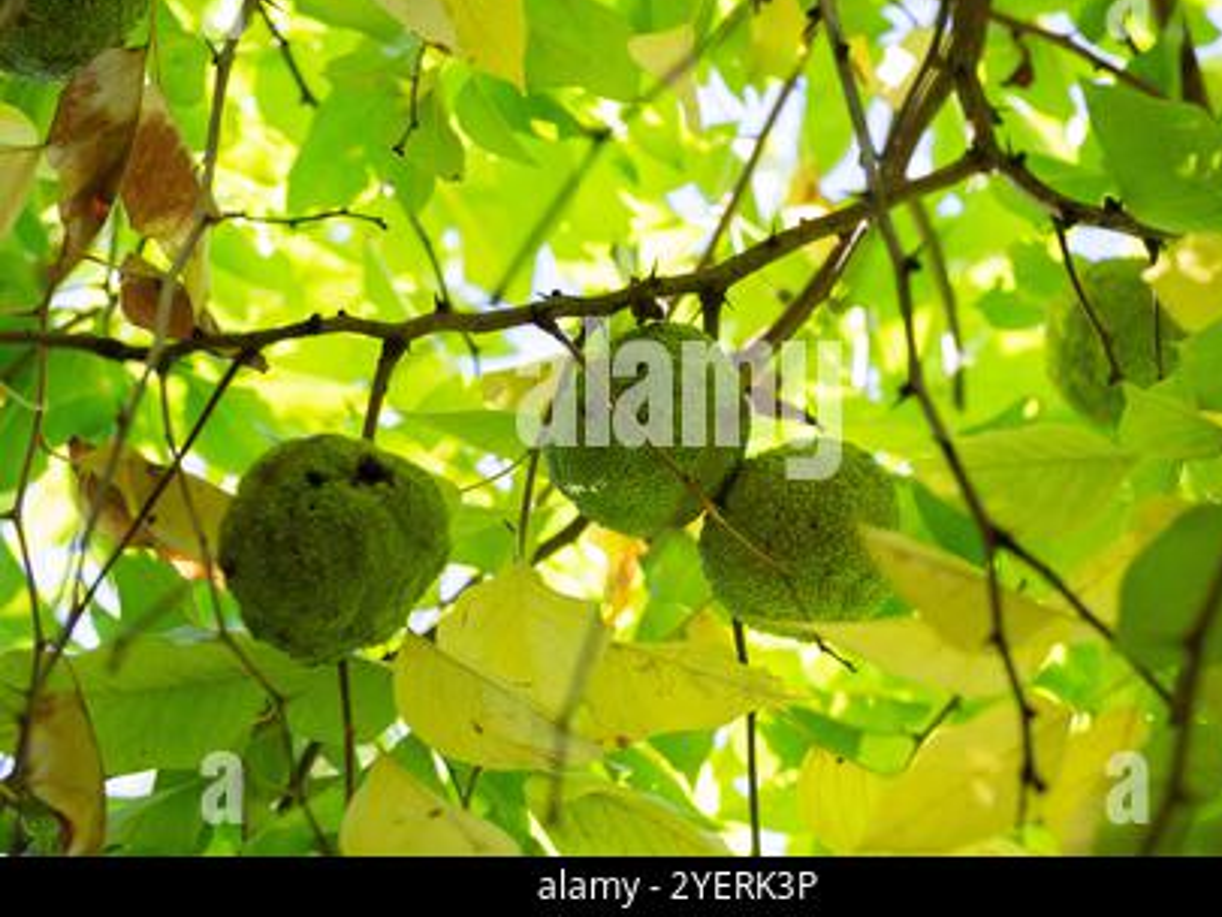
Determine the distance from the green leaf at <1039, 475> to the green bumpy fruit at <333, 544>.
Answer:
0.4 metres
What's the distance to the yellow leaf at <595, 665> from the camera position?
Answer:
1.6 metres
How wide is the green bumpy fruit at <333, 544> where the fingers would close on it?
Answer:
0.1 metres
